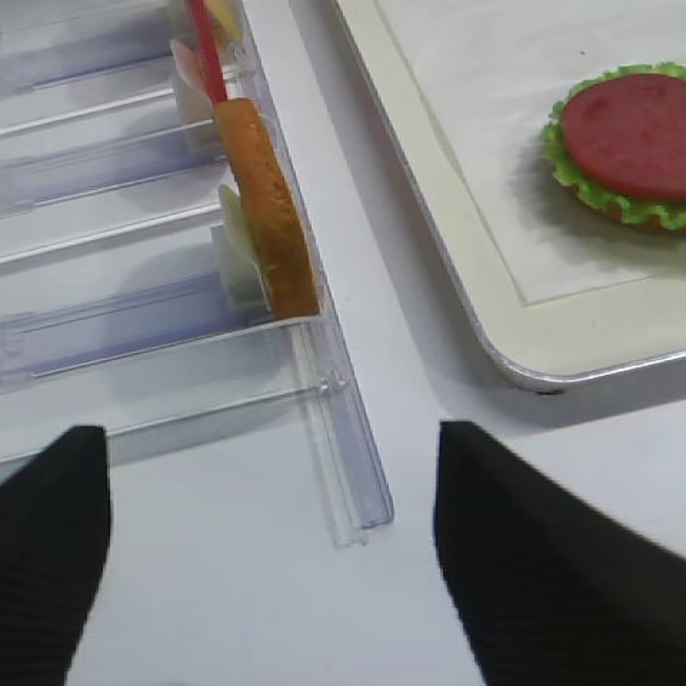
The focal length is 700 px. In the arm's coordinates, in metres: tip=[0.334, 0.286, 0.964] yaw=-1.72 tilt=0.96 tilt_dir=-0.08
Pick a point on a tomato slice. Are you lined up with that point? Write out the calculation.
Tomato slice: at (645, 136)
Going straight down, the gripper lands at: (314, 630)
Gap right in the image ~ 0.165 m
Gap up in the image ~ 0.203 m
Image right, in the arm's axes = (cos(yaw), sin(yaw)) = (cos(-1.72), sin(-1.72)) = (-0.149, -0.989)
Image up, in the arm's axes = (-sin(yaw), cos(yaw)) = (0.989, -0.149)
Move = gap right * image right + gap up * image up = 0.165 * (-0.149, -0.989) + 0.203 * (0.989, -0.149) = (0.176, -0.193) m
New position = tip + move = (0.334, 0.286) + (0.176, -0.193) = (0.510, 0.093) m
Distance to move = sqrt(0.176**2 + (-0.193)**2) = 0.261 m
Lined up (within 0.02 m)? 0.261 >= 0.02, so no
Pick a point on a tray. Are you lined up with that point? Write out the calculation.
Tray: at (480, 273)
Going straight down, the gripper lands at: (314, 630)
Gap right in the image ~ 0.086 m
Gap up in the image ~ 0.153 m
Image right, in the arm's axes = (cos(yaw), sin(yaw)) = (cos(-1.72), sin(-1.72)) = (-0.149, -0.989)
Image up, in the arm's axes = (-sin(yaw), cos(yaw)) = (0.989, -0.149)
Move = gap right * image right + gap up * image up = 0.086 * (-0.149, -0.989) + 0.153 * (0.989, -0.149) = (0.139, -0.108) m
New position = tip + move = (0.334, 0.286) + (0.139, -0.108) = (0.473, 0.178) m
Distance to move = sqrt(0.139**2 + (-0.108)**2) = 0.176 m
Lined up (within 0.02 m)? 0.176 >= 0.02, so no
